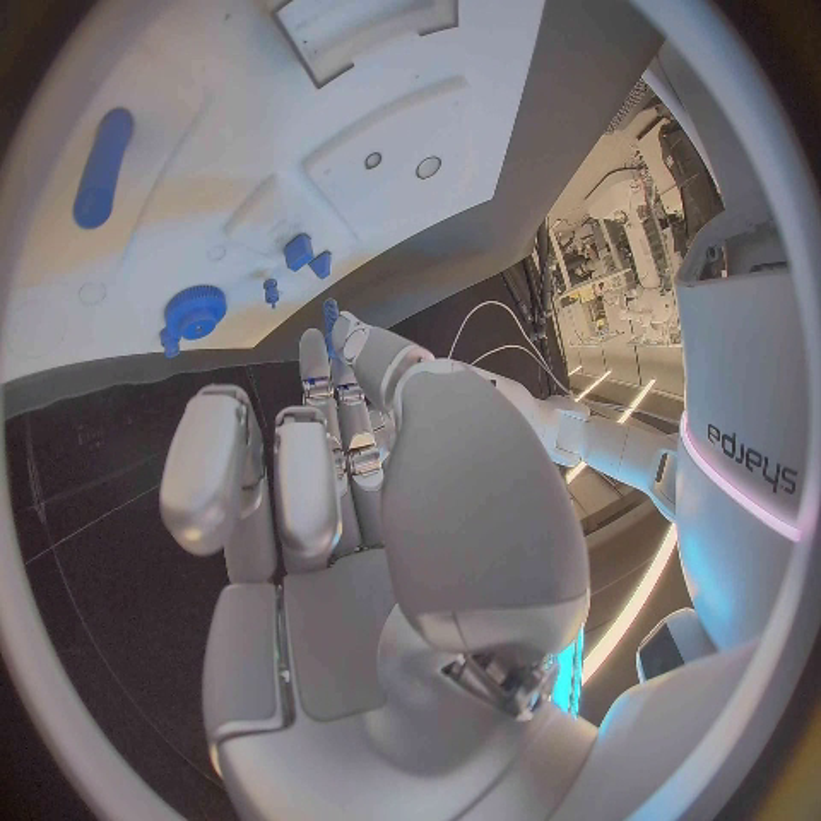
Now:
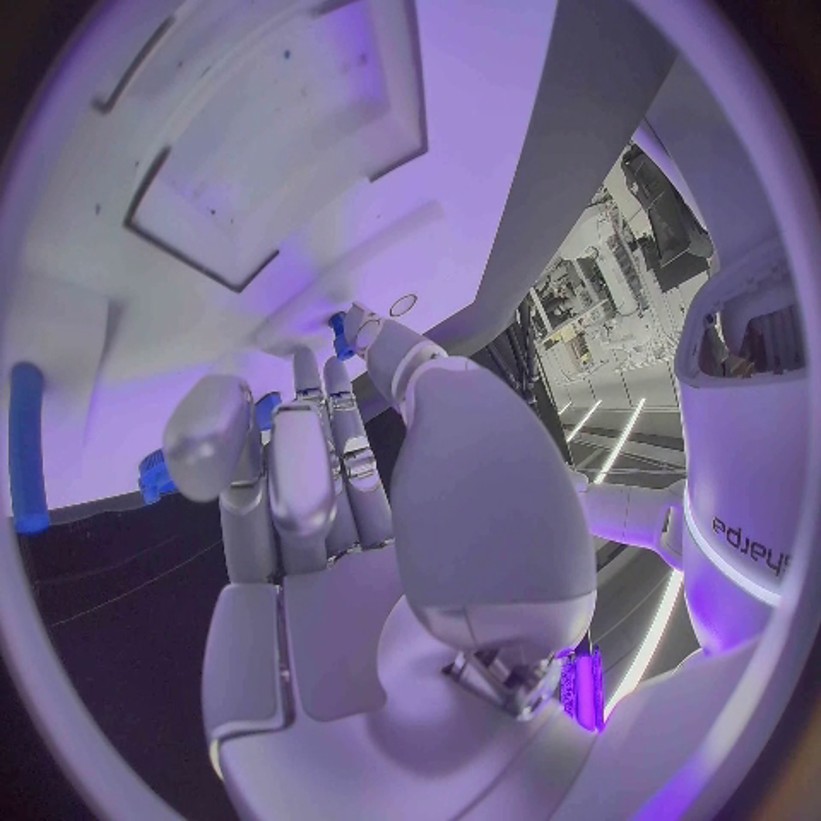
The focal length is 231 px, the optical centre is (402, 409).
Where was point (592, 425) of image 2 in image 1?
[600, 393]
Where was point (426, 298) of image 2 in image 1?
[450, 170]
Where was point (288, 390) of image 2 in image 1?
[318, 238]
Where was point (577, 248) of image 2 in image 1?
[605, 208]
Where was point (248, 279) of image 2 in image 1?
[326, 79]
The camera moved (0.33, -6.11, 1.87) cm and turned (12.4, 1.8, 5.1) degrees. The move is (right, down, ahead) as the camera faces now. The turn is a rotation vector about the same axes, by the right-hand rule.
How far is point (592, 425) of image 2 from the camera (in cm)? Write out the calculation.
In image 1: (600, 393)
Lens distortion: too large to triangulate
Depth ≈ 347.5 cm
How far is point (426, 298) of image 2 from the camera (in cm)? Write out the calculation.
In image 1: (450, 170)
Lens distortion: too large to triangulate
Depth ≈ 17.9 cm
